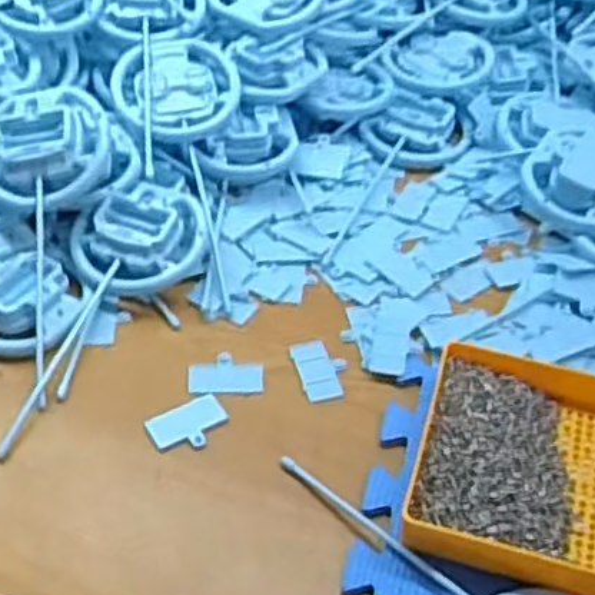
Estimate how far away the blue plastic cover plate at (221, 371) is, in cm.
62.9
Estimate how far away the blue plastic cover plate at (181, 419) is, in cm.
59.8
